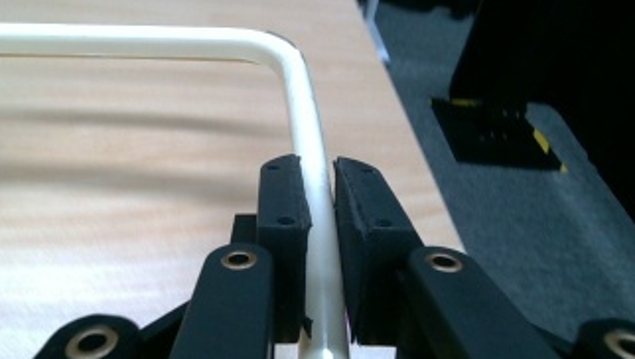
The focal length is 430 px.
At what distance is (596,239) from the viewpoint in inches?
45.32

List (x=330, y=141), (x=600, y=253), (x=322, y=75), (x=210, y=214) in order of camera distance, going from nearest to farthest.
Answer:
1. (x=210, y=214)
2. (x=330, y=141)
3. (x=322, y=75)
4. (x=600, y=253)

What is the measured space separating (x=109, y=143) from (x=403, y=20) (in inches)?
77.35

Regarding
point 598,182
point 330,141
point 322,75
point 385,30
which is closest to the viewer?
point 330,141

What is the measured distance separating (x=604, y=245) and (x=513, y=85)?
1.539ft

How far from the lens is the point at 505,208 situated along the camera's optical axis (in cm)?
118.8

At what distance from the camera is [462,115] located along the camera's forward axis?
145.8 cm

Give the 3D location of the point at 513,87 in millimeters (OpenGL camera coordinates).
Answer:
(548, 259, -1246)

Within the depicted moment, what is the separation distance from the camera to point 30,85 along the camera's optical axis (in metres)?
0.220

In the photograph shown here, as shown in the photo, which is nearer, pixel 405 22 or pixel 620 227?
pixel 620 227

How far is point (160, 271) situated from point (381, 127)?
14.4cm

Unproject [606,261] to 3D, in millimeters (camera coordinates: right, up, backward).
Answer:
(695, -197, -1106)

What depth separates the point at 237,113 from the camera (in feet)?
0.760

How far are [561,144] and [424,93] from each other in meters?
0.454

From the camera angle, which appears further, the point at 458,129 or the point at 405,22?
the point at 405,22

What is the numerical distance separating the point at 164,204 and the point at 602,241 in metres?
1.255

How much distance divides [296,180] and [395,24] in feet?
6.509

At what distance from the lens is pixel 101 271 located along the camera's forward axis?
0.496 feet

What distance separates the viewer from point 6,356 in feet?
0.412

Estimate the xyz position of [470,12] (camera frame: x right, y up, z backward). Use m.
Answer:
(0.710, 0.781, -2.040)

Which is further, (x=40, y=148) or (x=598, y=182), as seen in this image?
(x=598, y=182)

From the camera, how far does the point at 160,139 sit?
0.678 feet

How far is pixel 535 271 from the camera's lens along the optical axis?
105.0 centimetres
